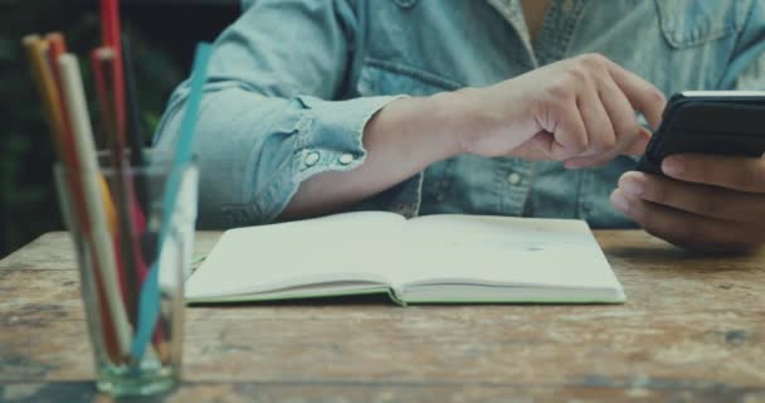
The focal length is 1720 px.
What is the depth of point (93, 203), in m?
0.880
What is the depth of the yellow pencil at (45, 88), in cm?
86.7
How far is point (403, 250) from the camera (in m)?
1.127
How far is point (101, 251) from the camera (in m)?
0.900
